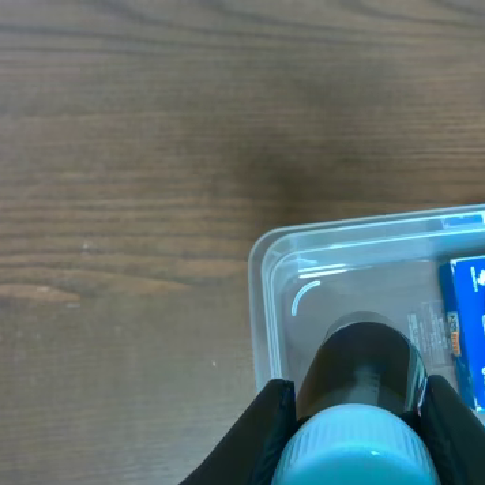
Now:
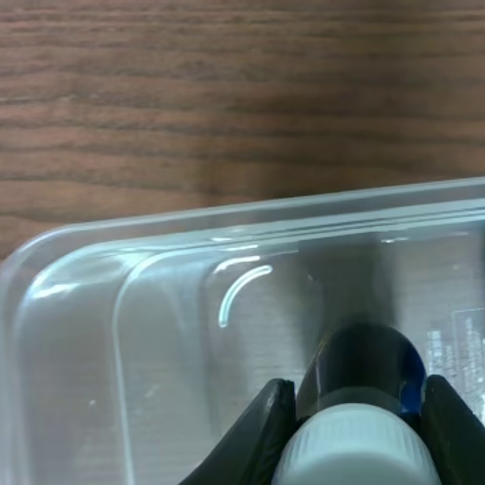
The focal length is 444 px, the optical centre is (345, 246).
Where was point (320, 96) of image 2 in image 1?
[344, 191]
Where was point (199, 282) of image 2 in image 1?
[282, 289]
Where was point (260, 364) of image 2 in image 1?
[315, 337]
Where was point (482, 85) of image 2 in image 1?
[428, 185]
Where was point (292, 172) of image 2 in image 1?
hidden
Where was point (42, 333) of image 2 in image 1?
[188, 322]
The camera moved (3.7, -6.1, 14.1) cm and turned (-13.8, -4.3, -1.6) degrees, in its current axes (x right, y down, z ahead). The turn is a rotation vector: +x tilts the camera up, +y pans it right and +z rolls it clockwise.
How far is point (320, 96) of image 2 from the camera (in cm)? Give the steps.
Same point in image 1: (344, 191)
Lens distortion: small
Without the rotation = (344, 191) rotated by (13.8, 4.3, 1.6) degrees = (382, 77)
Disparity in x = 382 - 320 = 62 px
Pixels from centre = 382 - 345 = 37 px
Depth = (focal length · move right - pixels from centre · move ahead) / disparity = (444 · 3.7 - 37 · 14.1) / 62 = (1642.8 - 521.7) / 62 = 1121.1 / 62 = 18.1 cm
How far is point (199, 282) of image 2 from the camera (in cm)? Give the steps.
Same point in image 1: (282, 289)
Lens distortion: small
Without the rotation = (282, 289) rotated by (13.8, 4.3, 1.6) degrees = (316, 180)
Disparity in x = 316 - 199 = 117 px
Pixels from centre = 316 - 345 = -29 px
Depth = (focal length · move right - pixels from centre · move ahead) / disparity = (444 · 3.7 - (-29) · 14.1) / 117 = (1642.8 - (-408.9)) / 117 = 2051.7 / 117 = 17.5 cm
